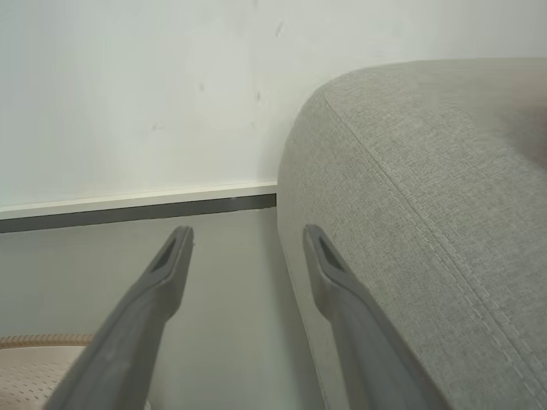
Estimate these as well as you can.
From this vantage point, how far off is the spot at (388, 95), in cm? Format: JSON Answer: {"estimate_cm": 25.0}
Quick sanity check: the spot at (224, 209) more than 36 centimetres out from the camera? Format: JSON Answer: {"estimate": true}
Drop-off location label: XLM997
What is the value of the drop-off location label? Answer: The drop-off location label is XLM997.
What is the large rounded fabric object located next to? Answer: The large rounded fabric object is next to the wall.
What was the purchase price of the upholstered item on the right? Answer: The purchase price cannot be determined from the photo.
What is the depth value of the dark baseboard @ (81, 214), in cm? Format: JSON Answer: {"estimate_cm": 54.4}
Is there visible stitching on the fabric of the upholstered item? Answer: Yes, there is.
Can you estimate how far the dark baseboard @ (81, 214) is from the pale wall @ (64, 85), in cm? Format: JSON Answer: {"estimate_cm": 25.9}
